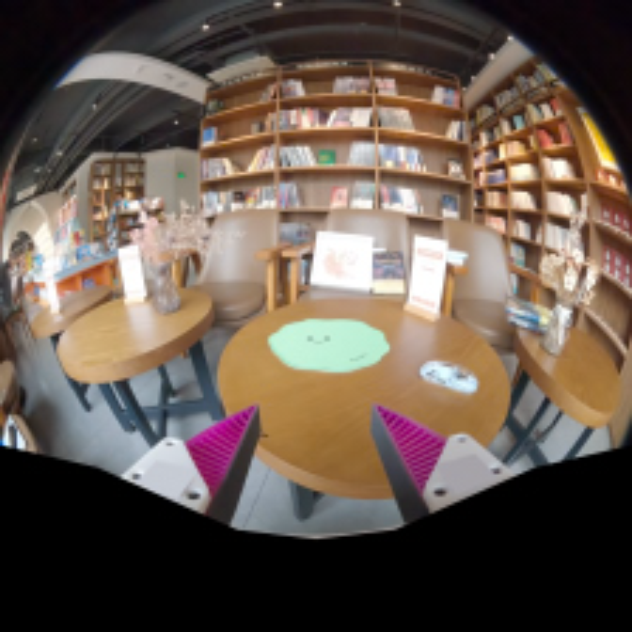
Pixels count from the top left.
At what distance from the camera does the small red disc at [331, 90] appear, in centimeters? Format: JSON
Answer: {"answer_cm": null}
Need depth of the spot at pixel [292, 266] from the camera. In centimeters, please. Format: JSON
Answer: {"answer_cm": 110.8}
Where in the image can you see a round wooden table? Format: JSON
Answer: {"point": [297, 410]}
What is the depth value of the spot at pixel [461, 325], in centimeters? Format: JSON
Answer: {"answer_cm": 59.6}
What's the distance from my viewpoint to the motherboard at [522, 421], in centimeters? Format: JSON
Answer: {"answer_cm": null}
